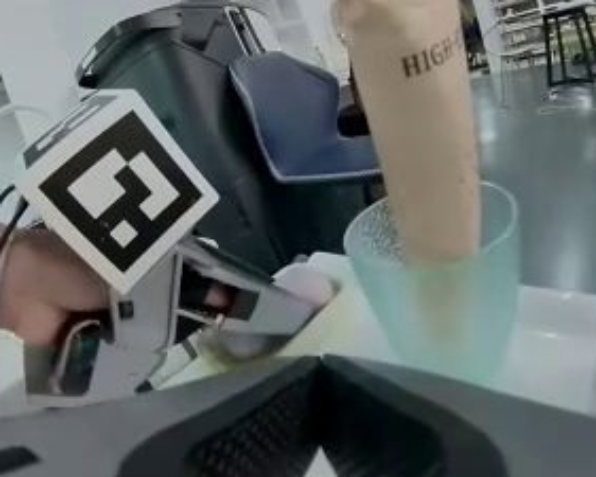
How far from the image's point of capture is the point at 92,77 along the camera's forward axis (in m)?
0.896

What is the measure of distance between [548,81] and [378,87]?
341.4cm

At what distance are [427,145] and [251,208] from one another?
0.885 meters

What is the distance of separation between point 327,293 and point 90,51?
3.321 feet

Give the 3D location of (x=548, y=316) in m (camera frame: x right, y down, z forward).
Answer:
(0.137, 0.047, 0.148)

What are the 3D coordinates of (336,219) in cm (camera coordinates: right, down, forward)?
(14.4, -7.1, 120.2)

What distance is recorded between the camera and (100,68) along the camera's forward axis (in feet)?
2.799

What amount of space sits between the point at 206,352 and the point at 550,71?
11.315ft

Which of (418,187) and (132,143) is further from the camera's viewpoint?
(132,143)

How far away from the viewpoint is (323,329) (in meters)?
0.213

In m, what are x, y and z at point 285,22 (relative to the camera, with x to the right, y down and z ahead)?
(-0.125, -1.766, 2.270)

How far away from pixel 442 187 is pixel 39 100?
4.310 feet

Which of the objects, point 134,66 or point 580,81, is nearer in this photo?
point 134,66

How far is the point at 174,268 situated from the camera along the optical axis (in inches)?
5.67

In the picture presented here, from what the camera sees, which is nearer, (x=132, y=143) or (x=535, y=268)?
(x=132, y=143)

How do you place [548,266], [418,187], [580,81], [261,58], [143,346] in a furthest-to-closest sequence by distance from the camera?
[580,81]
[261,58]
[548,266]
[143,346]
[418,187]

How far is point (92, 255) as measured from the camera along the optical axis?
4.66 inches

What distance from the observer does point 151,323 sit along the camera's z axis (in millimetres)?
144

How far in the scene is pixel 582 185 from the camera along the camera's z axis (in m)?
0.958

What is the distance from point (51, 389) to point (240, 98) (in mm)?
811

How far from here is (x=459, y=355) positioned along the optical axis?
0.125 metres

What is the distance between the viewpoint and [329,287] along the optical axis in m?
0.248

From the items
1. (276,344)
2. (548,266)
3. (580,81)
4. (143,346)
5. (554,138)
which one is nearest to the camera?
(143,346)
